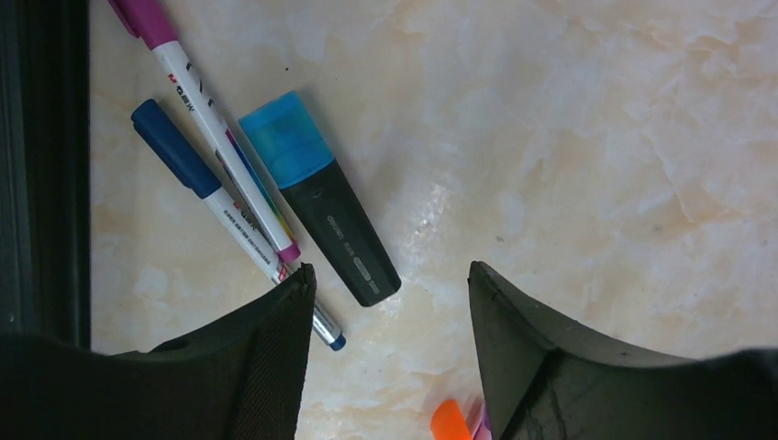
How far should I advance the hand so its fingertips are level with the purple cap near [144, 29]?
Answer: 6.3 centimetres
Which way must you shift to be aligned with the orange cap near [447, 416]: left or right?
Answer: right
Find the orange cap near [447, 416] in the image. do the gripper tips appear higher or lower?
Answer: higher
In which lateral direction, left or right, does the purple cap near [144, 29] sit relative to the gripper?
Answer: left
